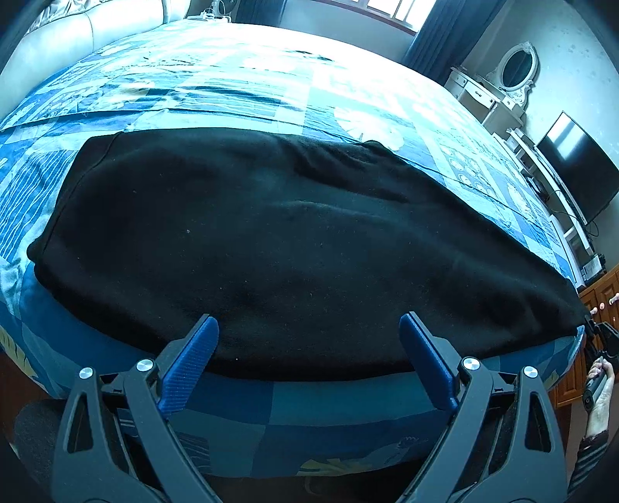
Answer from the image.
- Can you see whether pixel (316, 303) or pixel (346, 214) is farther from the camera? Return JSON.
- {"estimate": "pixel (346, 214)"}
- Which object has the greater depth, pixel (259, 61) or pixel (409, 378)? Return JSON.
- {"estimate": "pixel (259, 61)"}
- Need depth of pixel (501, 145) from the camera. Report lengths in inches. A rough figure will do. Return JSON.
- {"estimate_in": 56}
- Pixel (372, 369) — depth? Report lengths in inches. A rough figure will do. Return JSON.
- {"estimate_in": 5}
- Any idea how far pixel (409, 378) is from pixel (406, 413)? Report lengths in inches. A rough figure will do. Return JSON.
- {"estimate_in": 1}
